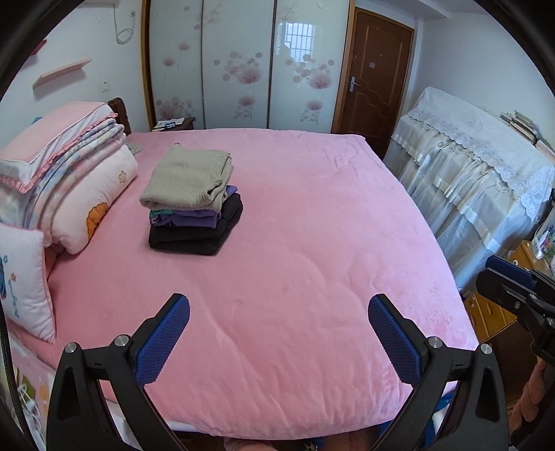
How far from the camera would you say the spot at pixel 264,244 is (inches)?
26.3 inches
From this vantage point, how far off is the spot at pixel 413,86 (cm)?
176.3 centimetres
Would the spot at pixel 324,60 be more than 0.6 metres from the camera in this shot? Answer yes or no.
Yes
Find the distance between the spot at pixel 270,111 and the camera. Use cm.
187.2 centimetres
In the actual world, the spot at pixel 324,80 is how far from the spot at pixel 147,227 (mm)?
1938 millimetres
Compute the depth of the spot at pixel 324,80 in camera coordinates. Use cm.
160.3 centimetres
